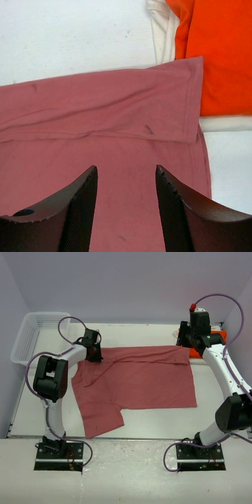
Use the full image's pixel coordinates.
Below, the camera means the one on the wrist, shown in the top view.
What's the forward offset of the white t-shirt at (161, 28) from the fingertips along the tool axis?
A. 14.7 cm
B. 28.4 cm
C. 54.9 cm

B

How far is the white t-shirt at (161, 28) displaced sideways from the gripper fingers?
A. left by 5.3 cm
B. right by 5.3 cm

B

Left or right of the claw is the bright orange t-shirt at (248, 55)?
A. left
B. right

B

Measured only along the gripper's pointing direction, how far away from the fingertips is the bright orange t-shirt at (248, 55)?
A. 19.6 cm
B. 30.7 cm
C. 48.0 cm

A

